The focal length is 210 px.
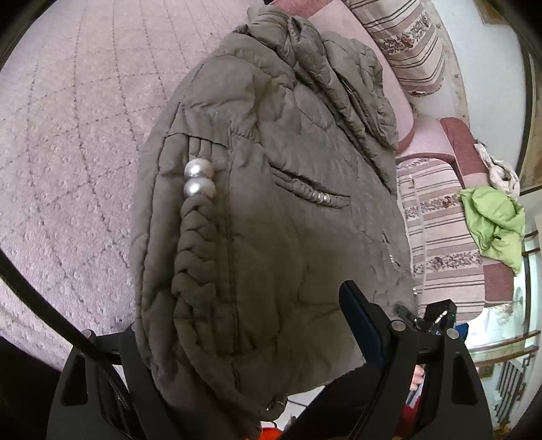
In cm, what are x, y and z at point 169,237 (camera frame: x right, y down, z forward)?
(-4.2, 0.4, 7.9)

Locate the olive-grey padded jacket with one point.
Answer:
(271,203)

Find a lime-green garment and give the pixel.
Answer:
(491,223)

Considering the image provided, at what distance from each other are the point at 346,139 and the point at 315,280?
267 mm

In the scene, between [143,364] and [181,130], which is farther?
[181,130]

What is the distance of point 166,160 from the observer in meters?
0.088

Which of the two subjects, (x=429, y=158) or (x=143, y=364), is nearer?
(x=143, y=364)

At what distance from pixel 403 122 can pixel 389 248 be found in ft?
2.200

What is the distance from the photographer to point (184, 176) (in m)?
0.091

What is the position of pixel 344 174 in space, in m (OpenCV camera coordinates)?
(0.096, -0.068, 0.253)

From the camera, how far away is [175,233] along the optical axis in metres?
0.081

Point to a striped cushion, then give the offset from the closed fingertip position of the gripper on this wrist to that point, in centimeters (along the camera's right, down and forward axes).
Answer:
(440, 237), offset (67.8, 0.7, 49.6)

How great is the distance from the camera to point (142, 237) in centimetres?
7.5

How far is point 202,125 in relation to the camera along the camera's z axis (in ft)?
0.343

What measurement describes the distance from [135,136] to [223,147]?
0.061 m

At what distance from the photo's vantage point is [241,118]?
12.6 centimetres

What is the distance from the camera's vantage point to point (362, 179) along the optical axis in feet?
1.035

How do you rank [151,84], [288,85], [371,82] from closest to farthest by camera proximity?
[151,84], [288,85], [371,82]

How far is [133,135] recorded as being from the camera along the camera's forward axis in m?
0.103

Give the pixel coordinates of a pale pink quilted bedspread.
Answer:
[68, 135]

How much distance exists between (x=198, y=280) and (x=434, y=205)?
95.3 cm
